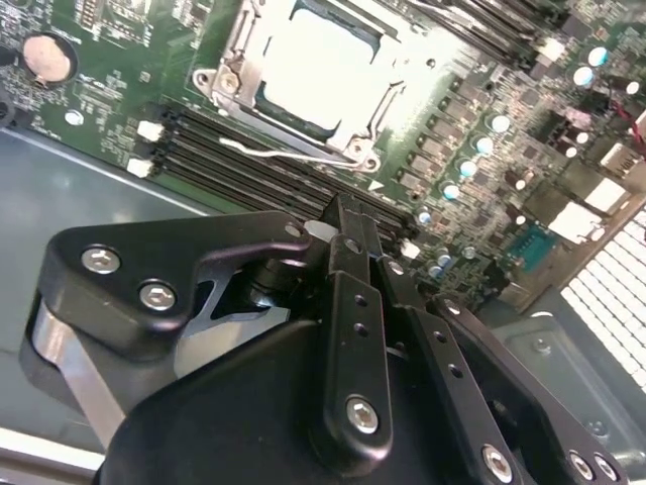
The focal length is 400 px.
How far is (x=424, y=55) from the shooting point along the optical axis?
7.35 inches

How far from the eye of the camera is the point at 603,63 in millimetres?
189

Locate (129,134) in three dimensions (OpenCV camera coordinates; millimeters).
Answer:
(-99, -55, 205)

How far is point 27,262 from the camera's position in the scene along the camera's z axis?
14.3cm

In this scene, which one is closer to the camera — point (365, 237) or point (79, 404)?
point (79, 404)

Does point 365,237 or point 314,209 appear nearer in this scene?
point 365,237

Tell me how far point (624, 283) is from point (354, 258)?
0.484 ft

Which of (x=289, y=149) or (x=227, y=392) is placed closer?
(x=227, y=392)

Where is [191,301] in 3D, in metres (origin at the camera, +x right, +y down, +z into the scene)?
(-0.023, 0.011, 0.072)

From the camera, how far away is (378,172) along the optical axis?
21.7 cm

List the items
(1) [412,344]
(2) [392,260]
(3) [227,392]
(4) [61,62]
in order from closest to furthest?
(3) [227,392] → (1) [412,344] → (2) [392,260] → (4) [61,62]

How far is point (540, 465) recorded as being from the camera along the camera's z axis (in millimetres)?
79

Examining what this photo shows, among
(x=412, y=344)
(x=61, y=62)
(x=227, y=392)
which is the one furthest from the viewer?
(x=61, y=62)

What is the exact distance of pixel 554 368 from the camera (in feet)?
0.593

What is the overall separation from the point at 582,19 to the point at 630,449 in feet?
0.585

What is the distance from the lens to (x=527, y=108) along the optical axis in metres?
0.201

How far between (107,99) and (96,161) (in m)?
0.034

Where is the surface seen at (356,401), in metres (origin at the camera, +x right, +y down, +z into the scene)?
(0.006, 0.026, 0.064)

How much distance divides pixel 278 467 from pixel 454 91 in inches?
7.36

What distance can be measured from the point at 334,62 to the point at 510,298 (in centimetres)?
16.1

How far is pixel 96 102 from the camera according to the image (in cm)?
19.7

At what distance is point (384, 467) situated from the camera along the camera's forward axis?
0.062 m
